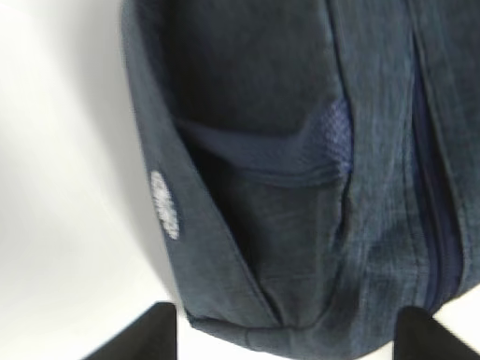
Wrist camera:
Project the fingertip-to-bag @ column 356, row 155 vector onto the approach axis: how long is it?
approx. 32 millimeters

How far should you strafe to line up with the bag @ column 356, row 155?
right 21 millimeters

